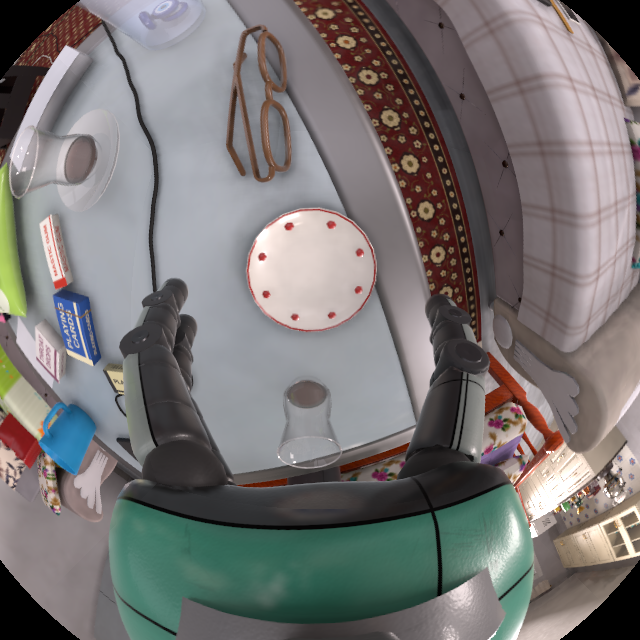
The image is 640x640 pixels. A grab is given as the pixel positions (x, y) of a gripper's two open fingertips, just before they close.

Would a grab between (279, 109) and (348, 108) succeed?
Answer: No

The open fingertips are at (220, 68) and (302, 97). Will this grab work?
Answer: Yes

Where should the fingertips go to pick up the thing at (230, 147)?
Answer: [[220, 109], [300, 101]]

